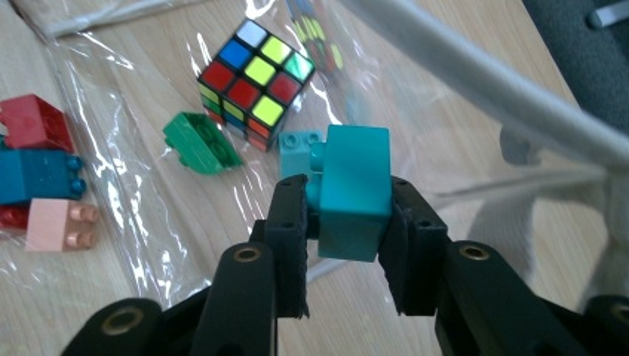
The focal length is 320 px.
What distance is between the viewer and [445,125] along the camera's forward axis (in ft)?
0.954

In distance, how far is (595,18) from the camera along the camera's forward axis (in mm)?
1231

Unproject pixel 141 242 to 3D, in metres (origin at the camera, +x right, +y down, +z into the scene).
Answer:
(-0.120, 0.045, 0.225)

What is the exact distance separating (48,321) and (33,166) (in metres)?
0.100

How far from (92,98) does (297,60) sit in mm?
154

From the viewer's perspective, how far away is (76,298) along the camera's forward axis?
0.694 feet

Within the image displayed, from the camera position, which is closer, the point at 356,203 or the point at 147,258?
the point at 356,203

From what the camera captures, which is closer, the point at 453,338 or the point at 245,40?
the point at 453,338

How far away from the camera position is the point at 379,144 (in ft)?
0.347

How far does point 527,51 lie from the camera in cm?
32.3

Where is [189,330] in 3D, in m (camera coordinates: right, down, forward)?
(-0.025, 0.030, 0.063)

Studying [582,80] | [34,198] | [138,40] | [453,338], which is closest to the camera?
[453,338]

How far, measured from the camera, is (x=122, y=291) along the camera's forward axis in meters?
0.218

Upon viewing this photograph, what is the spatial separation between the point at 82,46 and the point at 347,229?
25.8 cm

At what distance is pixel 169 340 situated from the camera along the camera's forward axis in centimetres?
6.0

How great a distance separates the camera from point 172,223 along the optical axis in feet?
0.757

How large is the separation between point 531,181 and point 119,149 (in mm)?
349
